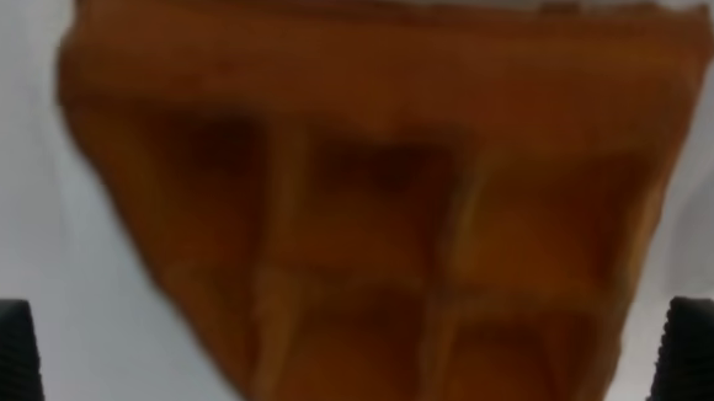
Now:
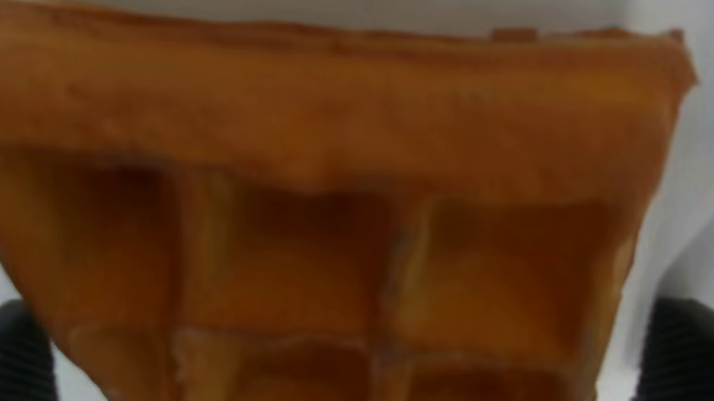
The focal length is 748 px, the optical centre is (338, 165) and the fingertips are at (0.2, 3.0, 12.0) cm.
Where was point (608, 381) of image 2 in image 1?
[632, 341]
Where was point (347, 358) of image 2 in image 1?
[399, 301]
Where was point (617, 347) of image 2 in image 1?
[641, 301]
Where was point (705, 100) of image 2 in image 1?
out of view
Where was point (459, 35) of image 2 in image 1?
[511, 8]
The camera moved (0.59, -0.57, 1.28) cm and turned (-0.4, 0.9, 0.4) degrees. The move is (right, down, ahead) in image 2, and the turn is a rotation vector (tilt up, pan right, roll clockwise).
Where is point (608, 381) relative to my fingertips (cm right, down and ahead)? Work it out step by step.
Match in image 1: (632, 341)
Lens distortion: small
Corrected for the turn = (632, 341) rotated by (0.4, -0.9, -0.4) degrees = (619, 332)
Shift in y = 332 - 381 = -49 px
Pixels from centre = 332 - 165 = 167 px
Depth = (focal length * move down - pixels from centre * move ahead) / shift = (748 * (-0.57) - 167 * 1.28) / (-49) = (-426.36 - 213.76) / (-49) = -640.12 / (-49) = 13.1 cm
Right of the camera = (x - centre x) * depth / focal length = (608 - 338) * 13.1 / 748 = 4.7 cm
Down from the camera = (y - centre y) * depth / focal length = (381 - 165) * 13.1 / 748 = 3.8 cm
From the fingertips = (right, down, depth) - fingertips = (4.7, 3.8, 13.1) - (0.2, 3.0, 12.0) = (4.5, 0.8, 1.1) cm
Would the fingertips close on that exact spot? maybe
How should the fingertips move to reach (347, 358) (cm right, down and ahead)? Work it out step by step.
Match in image 1: (399, 301)
Lens distortion: small
Corrected for the turn = (399, 301) rotated by (0.4, -0.9, -0.4) degrees = (388, 295)
Shift in y = 295 - 358 = -63 px
Pixels from centre = 295 - 165 = 130 px
Depth = (focal length * move down - pixels from centre * move ahead) / shift = (748 * (-0.57) - 130 * 1.28) / (-63) = (-426.36 - 166.4) / (-63) = -592.76 / (-63) = 9.4 cm
Right of the camera = (x - centre x) * depth / focal length = (347 - 338) * 9.4 / 748 = 0.1 cm
Down from the camera = (y - centre y) * depth / focal length = (358 - 165) * 9.4 / 748 = 2.4 cm
From the fingertips = (right, down, depth) - fingertips = (0.1, 2.4, 9.4) - (0.2, 3.0, 12.0) = (-0.1, -0.6, -2.6) cm
Would the fingertips close on that exact spot? maybe
